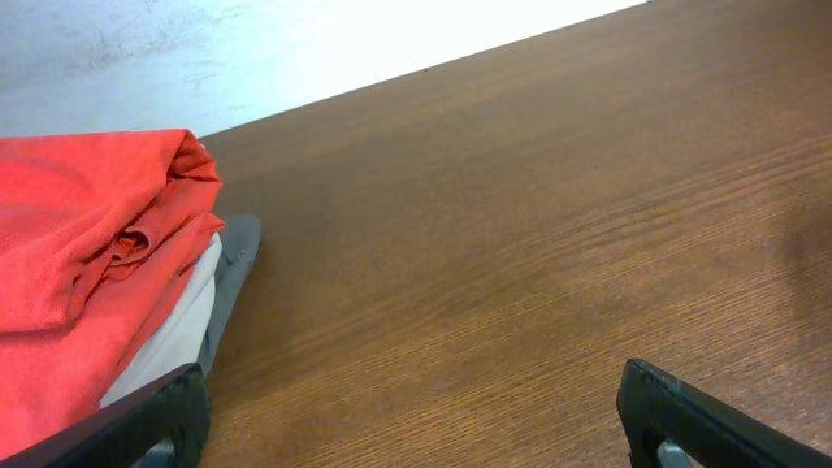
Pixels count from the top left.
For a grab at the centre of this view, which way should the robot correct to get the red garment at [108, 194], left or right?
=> Left.
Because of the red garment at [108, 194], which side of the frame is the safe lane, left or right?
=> Right.
